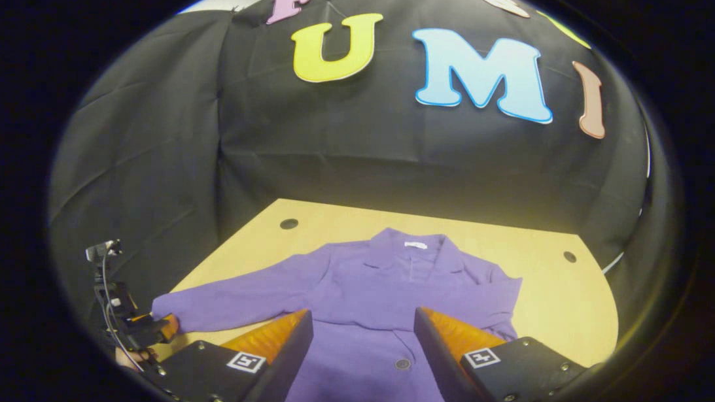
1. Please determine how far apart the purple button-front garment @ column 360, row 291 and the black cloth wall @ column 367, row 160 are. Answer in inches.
15.8
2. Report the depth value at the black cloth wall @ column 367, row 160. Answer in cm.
59.1
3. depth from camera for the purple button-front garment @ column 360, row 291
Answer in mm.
338
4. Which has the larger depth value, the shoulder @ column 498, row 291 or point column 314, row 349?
shoulder @ column 498, row 291
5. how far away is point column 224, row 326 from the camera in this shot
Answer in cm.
25.0
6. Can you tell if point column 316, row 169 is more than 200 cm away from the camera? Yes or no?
no
